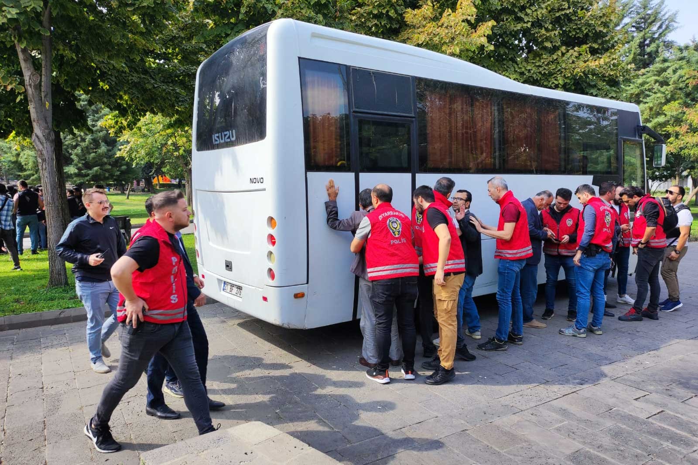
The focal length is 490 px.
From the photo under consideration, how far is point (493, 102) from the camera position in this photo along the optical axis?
7.02 m

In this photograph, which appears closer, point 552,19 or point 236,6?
point 236,6

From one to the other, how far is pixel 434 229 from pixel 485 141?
276 cm

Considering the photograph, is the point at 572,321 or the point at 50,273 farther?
the point at 50,273

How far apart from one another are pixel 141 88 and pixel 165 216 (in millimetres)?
8877

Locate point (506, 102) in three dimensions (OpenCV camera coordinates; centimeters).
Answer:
(231, -191, 720)

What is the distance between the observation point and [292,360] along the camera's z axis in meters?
5.64

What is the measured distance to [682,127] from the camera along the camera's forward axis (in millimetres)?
23328

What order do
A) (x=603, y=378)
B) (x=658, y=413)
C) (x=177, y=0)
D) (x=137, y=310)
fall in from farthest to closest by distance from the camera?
1. (x=177, y=0)
2. (x=603, y=378)
3. (x=658, y=413)
4. (x=137, y=310)

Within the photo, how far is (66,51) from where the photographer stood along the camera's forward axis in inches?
331

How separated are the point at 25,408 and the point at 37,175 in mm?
39278

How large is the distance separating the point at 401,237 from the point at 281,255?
1280mm

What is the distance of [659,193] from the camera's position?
152 ft

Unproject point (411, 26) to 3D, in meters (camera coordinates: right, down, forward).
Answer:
(1.68, -5.55, 13.21)

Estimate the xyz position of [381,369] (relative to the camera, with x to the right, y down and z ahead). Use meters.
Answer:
(0.33, 1.40, 5.02)

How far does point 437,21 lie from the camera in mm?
13336

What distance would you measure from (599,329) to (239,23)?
9.64 metres

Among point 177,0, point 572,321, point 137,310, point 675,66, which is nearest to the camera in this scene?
point 137,310

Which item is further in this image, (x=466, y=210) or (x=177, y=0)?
(x=177, y=0)

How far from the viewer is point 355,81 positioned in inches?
220

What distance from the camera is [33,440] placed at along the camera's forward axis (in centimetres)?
388

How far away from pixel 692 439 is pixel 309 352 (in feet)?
12.4

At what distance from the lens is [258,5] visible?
10.5m
